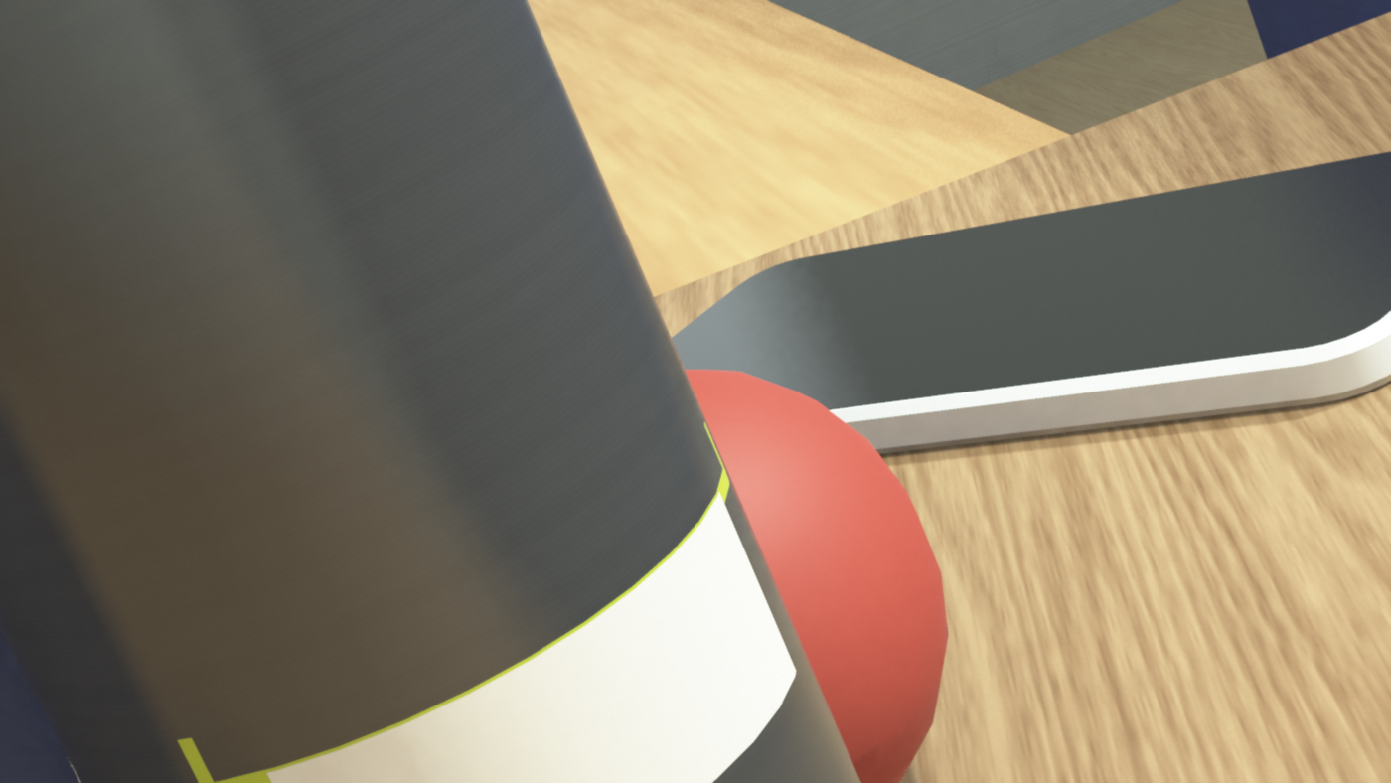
Given the spot at pixel (599, 558) and the spot at pixel (725, 401), the farther one from the lens is the spot at pixel (725, 401).
Given the spot at pixel (831, 279) and the spot at pixel (192, 149), the farther one from the lens is the spot at pixel (831, 279).
Given the spot at pixel (25, 298) and the spot at pixel (852, 655), the farther one from the lens is the spot at pixel (852, 655).
The 3D distance between the spot at pixel (725, 401) and the spot at pixel (599, 558) comes to 0.105 m.
The estimated depth of the spot at pixel (1150, 778) from the camera is 0.287 m.
